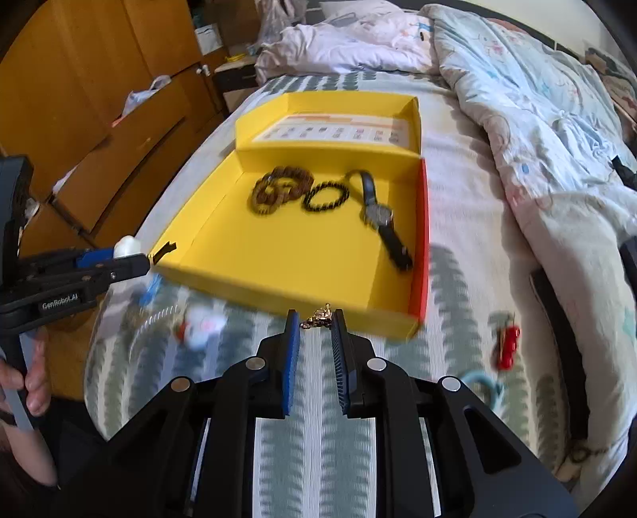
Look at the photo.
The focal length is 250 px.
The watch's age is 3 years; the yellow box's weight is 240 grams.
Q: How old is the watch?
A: 3 years
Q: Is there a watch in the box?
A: Yes, there is a watch with a dark strap in the box.
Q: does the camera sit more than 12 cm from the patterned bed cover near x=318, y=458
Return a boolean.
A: true
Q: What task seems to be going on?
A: Small accessories seem to be getting picked up and put in the yellow box.
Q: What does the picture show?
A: Black grippers face an open yellow box holding bracelets and a watch on a bed, with other small items scattered around it.
